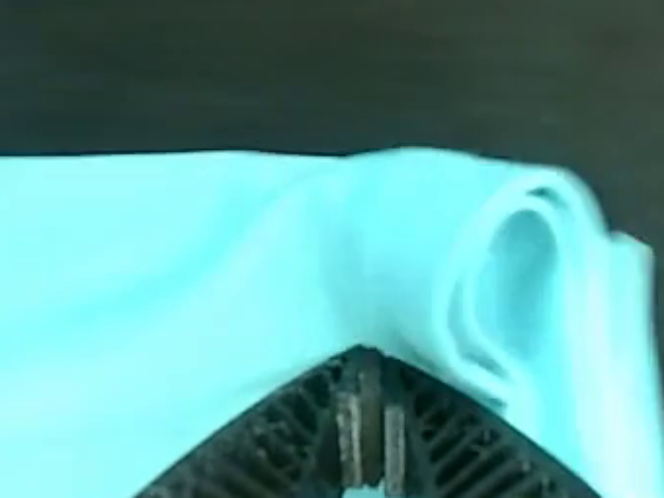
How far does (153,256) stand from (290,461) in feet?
0.149

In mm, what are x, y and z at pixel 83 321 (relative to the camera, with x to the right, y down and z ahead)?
(-38, 11, 140)

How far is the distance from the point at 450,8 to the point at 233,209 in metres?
0.045

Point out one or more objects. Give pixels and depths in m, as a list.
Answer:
- teal shirt (45, 340): 0.140 m

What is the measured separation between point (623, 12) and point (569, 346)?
4.9 centimetres

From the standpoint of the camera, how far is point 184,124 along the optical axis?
14.4cm

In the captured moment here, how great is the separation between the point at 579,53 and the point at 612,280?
3.5cm

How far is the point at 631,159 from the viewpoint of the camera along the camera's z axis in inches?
5.14

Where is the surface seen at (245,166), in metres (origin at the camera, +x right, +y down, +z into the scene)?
(-0.013, -0.013, 0.139)

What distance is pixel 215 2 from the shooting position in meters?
0.140

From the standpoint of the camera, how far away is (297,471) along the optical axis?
0.106 m

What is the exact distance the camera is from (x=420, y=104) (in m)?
0.136

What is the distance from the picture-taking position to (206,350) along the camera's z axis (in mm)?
139

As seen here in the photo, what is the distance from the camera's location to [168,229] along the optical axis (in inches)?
5.45

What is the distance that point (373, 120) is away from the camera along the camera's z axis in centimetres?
13.8

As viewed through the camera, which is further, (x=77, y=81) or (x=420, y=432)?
(x=77, y=81)
